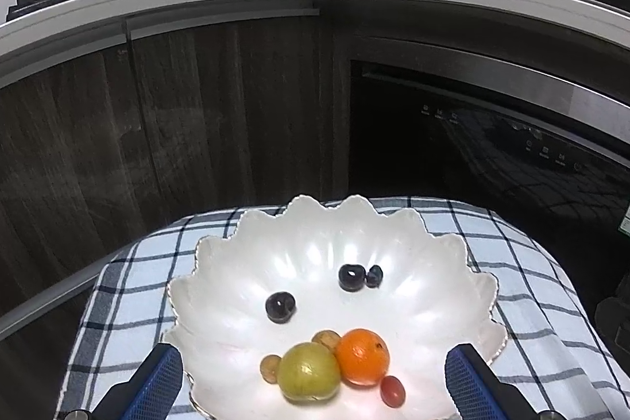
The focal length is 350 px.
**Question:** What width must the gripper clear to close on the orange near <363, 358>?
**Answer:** 0.040m.

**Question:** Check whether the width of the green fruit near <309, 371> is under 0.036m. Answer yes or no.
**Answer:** No.

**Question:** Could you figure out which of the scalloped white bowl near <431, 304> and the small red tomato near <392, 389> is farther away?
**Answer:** The scalloped white bowl.

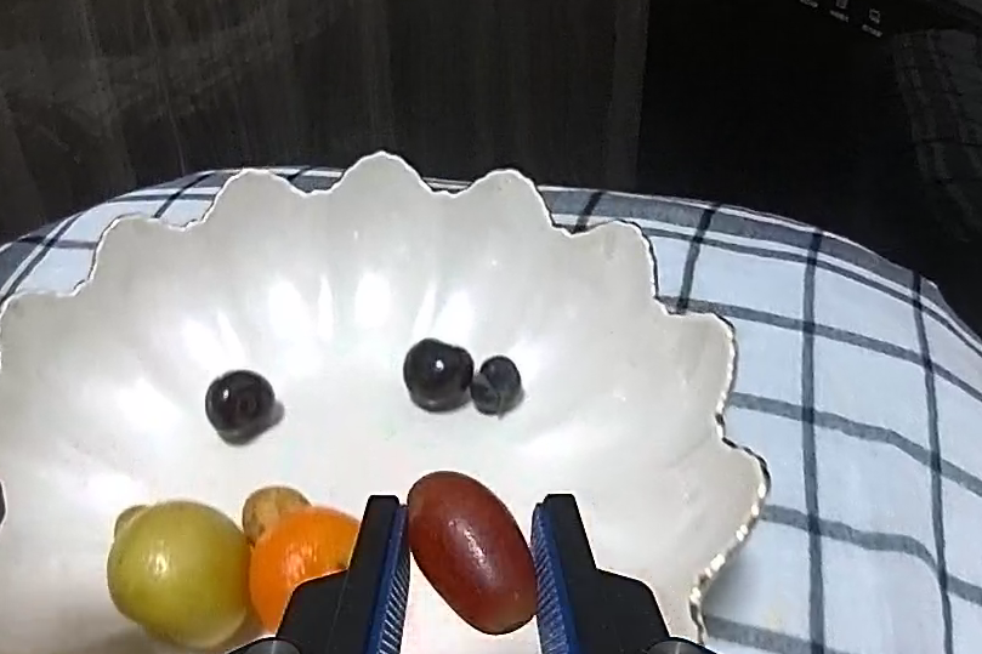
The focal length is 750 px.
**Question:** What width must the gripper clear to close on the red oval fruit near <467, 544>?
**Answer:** 0.017m.

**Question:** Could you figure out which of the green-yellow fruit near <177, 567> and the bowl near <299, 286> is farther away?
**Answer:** The bowl.

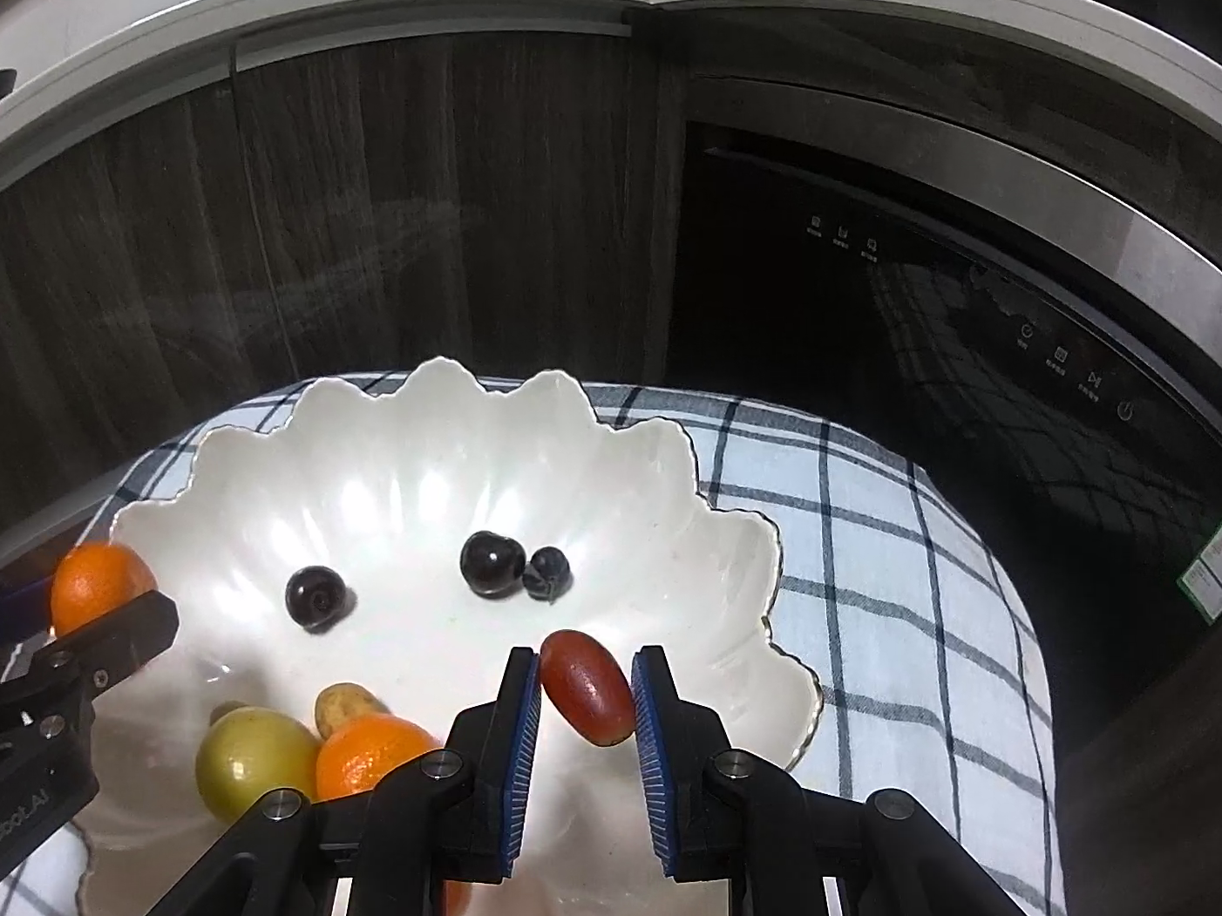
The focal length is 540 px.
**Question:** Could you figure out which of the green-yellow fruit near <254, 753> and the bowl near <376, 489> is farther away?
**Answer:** The bowl.

